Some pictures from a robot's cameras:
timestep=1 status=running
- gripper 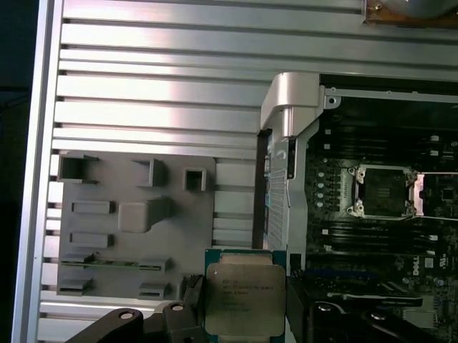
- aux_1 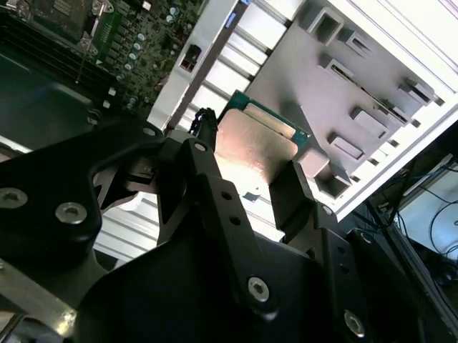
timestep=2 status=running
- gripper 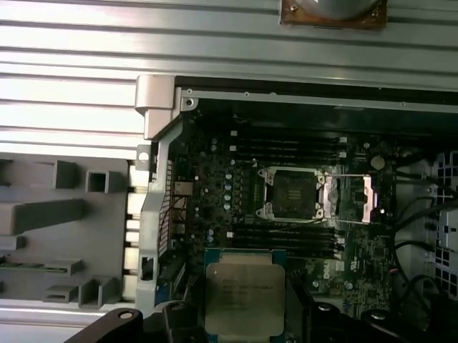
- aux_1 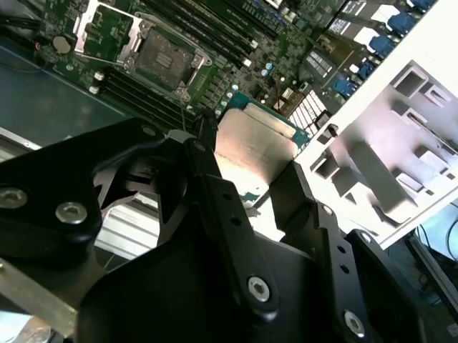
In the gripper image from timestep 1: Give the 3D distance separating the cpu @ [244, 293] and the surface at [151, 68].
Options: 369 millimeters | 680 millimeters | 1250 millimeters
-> 369 millimeters
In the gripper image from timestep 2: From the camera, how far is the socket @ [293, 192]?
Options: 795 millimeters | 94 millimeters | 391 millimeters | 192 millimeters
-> 391 millimeters
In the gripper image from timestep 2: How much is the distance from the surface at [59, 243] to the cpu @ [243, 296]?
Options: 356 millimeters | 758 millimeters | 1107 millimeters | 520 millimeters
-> 356 millimeters
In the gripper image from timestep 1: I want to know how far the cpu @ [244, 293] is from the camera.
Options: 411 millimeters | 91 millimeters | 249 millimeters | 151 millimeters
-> 151 millimeters
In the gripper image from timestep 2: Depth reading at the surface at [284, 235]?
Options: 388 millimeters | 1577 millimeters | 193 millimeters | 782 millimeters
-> 388 millimeters
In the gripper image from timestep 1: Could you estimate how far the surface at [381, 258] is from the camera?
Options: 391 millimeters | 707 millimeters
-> 391 millimeters
